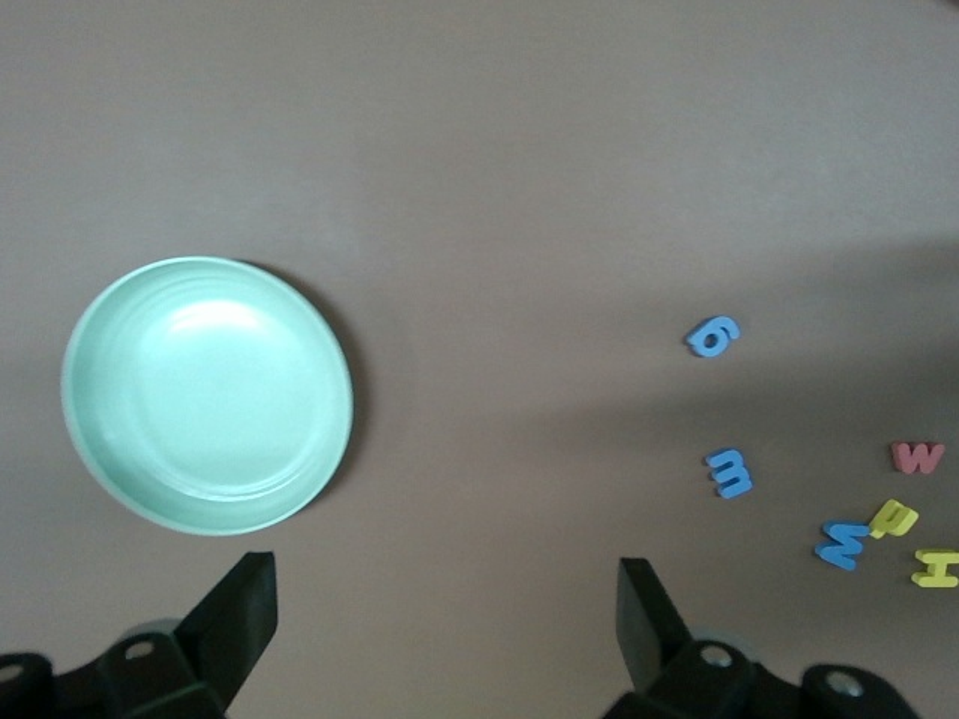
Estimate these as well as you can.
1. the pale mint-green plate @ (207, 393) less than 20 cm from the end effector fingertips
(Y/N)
N
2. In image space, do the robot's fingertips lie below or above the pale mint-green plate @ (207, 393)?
below
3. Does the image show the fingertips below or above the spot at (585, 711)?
above
